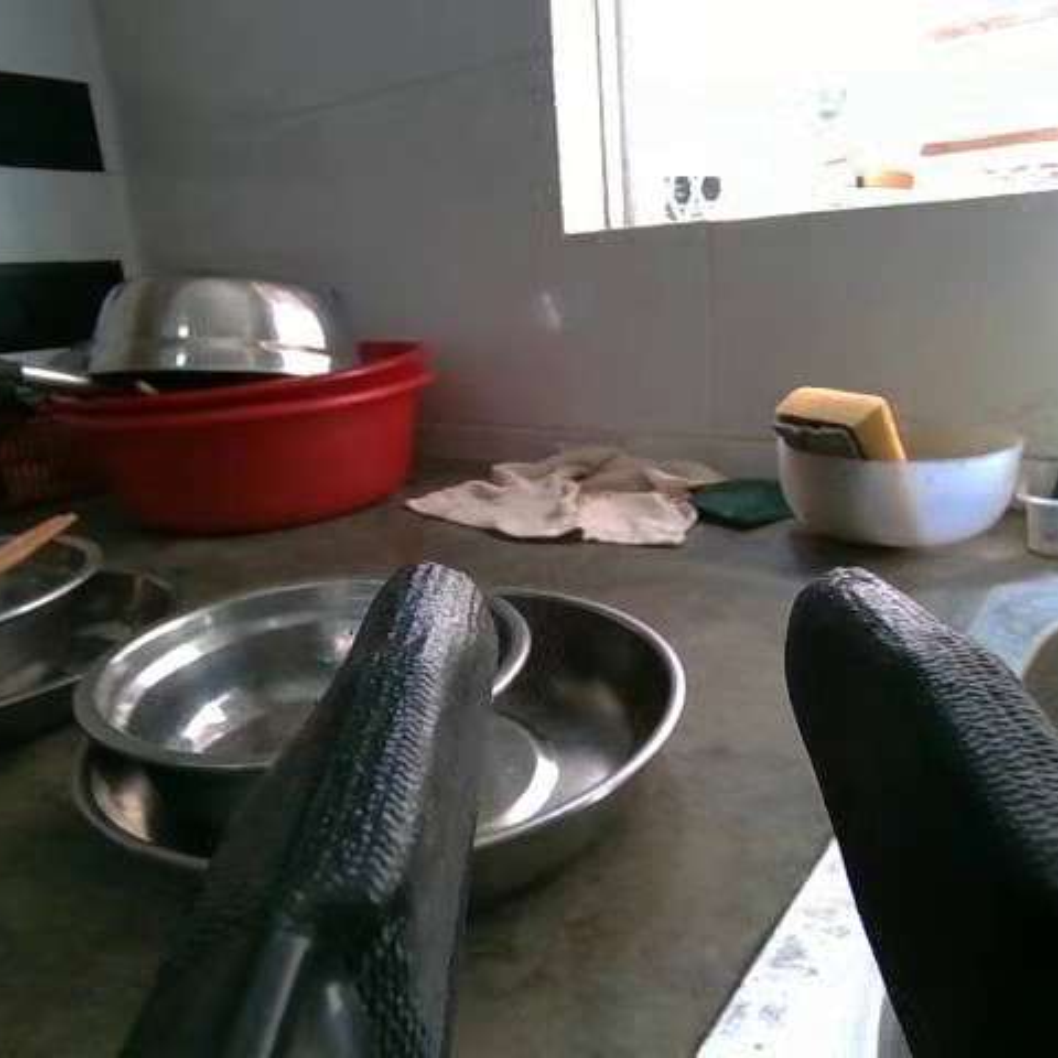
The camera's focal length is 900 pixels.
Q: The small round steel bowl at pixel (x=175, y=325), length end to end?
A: 18 centimetres
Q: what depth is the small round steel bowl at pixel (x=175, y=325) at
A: 63 centimetres
